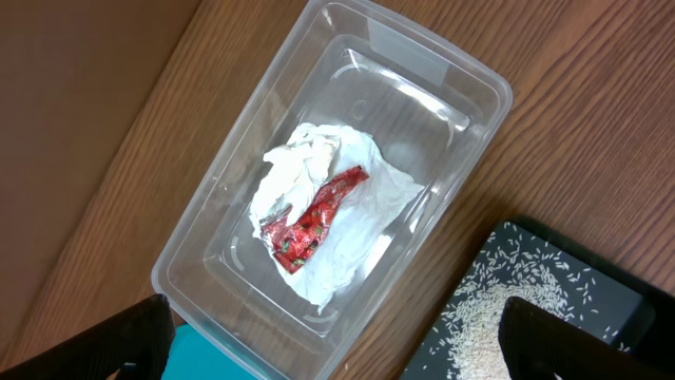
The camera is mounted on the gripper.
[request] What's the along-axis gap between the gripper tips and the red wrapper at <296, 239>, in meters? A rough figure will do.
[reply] 0.24m
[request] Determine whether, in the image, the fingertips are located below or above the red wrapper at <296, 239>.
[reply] below
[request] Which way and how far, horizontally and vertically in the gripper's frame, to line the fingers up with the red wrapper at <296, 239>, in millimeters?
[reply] 43mm to the left, 134mm down
